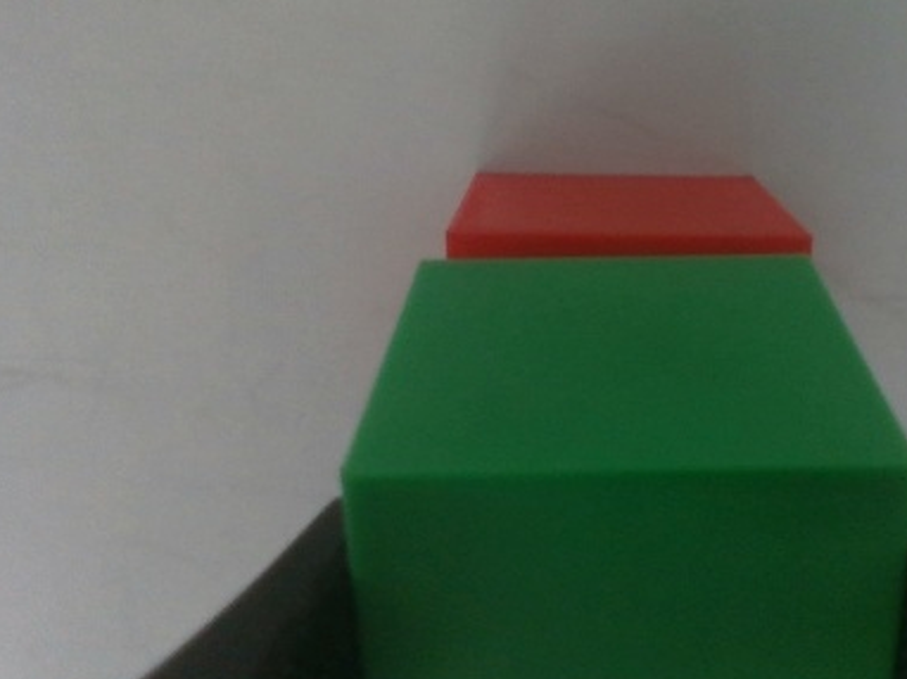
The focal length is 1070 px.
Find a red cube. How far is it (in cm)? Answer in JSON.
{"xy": [630, 219], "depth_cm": 16.0}
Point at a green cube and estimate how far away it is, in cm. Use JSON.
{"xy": [625, 473], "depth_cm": 9.3}
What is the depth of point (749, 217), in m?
0.168
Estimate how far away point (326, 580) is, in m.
0.097
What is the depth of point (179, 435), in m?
0.200
